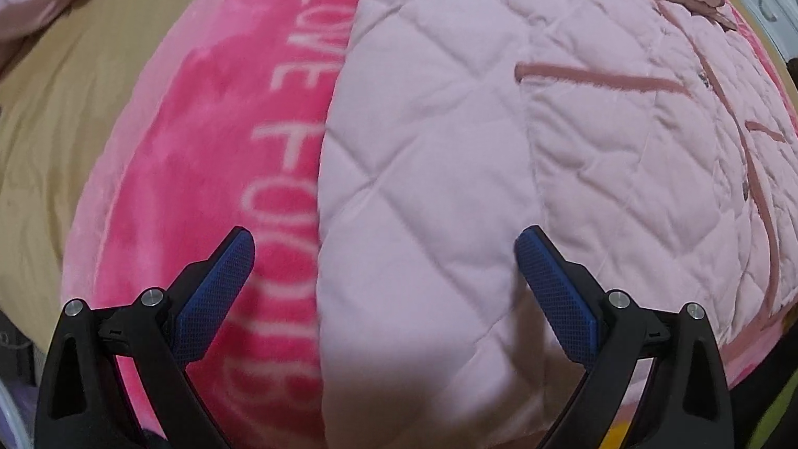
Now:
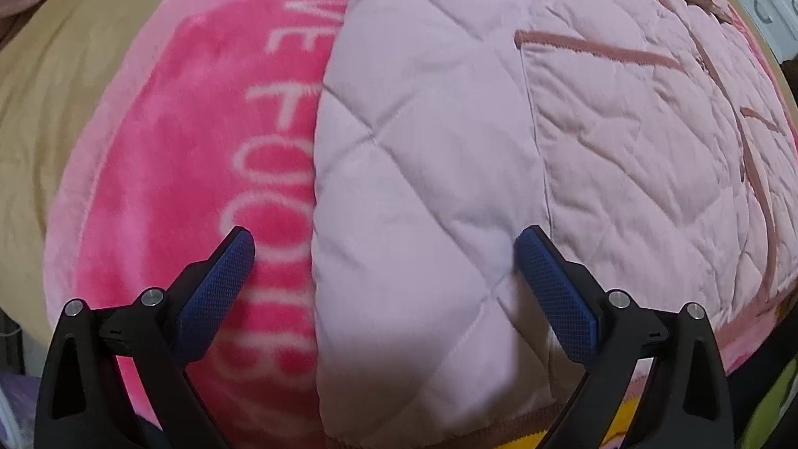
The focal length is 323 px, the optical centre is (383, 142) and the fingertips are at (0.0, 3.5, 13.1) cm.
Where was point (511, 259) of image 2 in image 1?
[509, 295]
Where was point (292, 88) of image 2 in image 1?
[297, 128]
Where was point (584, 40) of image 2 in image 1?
[585, 69]
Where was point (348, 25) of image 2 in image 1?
[349, 64]
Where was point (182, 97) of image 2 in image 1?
[190, 135]
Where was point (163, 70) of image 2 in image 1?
[170, 106]
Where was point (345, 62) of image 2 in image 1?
[346, 103]
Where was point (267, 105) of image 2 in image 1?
[272, 146]
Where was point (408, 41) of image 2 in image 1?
[408, 82]
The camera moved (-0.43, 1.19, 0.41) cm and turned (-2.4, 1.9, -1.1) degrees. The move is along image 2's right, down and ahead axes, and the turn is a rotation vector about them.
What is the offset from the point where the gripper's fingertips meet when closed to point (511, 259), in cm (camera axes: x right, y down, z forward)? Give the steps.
Same point in image 1: (509, 295)
Lens distortion: too large to triangulate
Depth ≈ 9.7 cm
Right of the camera ≈ 4.3 cm
Down from the camera ≈ 3.9 cm
From the fingertips = (right, down, depth) - fingertips = (4.3, 3.9, 9.7) - (0.0, 3.5, 13.1) = (4.3, 0.4, -3.4) cm
Between the fingers? maybe
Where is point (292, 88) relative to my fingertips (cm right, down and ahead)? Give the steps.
Same point in image 1: (297, 128)
Lens distortion: small
With the camera's turn undone = (297, 128) rotated by (2.4, -1.9, 1.1) degrees = (286, 112)
Disparity in y = 112 - 88 = 24 px
Pixels from centre = 112 - 142 = -30 px
Depth = (focal length · move down - pixels from centre · move ahead) / disparity = (323 · 1.19 - (-30) · 0.41) / 24 = (384.37 - (-12.3)) / 24 = 396.67 / 24 = 16.5 cm
Right of the camera ≈ -4.8 cm
Down from the camera ≈ -2.9 cm
From the fingertips = (right, down, depth) - fingertips = (-4.8, -2.9, 16.5) - (0.0, 3.5, 13.1) = (-4.8, -6.4, 3.4) cm
Between the fingers? no
